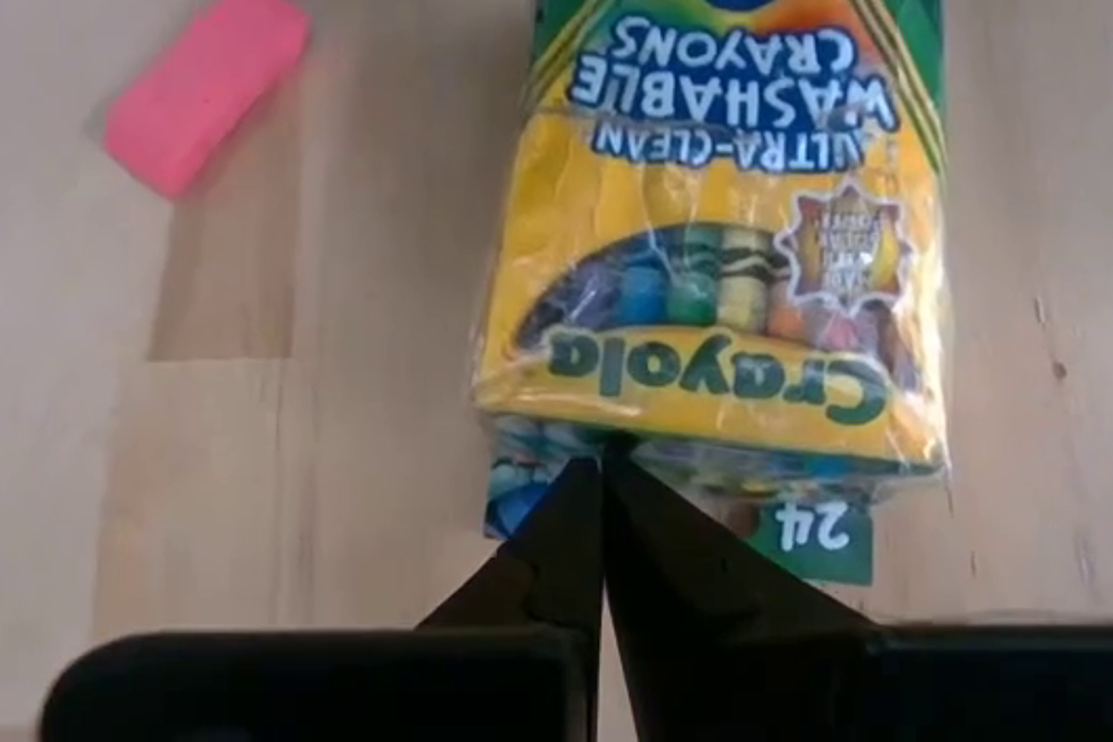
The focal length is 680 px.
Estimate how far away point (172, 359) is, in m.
0.138
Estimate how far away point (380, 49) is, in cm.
14.8
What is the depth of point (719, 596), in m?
0.062
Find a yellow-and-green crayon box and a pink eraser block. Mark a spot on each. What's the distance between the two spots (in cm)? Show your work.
Yellow-and-green crayon box: pixel (713, 321), depth ≈ 10.0 cm
Pink eraser block: pixel (239, 49), depth ≈ 14.6 cm
Difference in the image plane ≈ 11.0 cm
Depth difference = 14.6 - 10.0 = 4.6 cm
Distance = sqrt(difference in the image plane^2 + depth difference^2) = sqrt(11.0^2 + 4.6^2) = 11.9 cm
